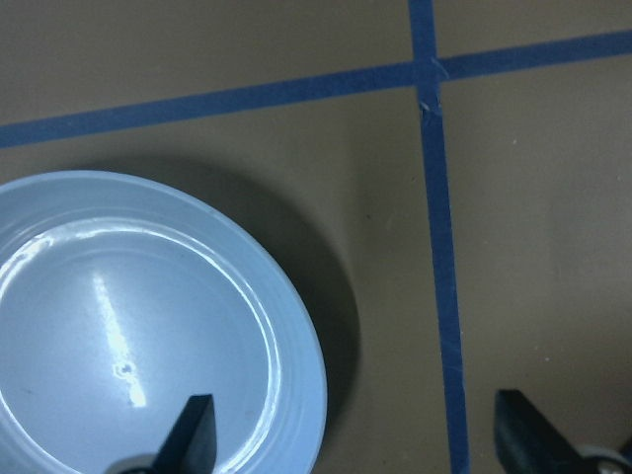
Prompt: How far is the light blue plate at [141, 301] from the tool's pointing line, up or down, in the wrist camera image in centimeters? Digits only. Positive means down.
Response: -2.2

Prompt: left shift needed to align gripper with the light blue plate? Answer yes or no.
Response: Yes.

Prompt: fingertips to the light blue plate, forward component along the gripper's axis only in centimeters? Digits only.
Response: 5.6

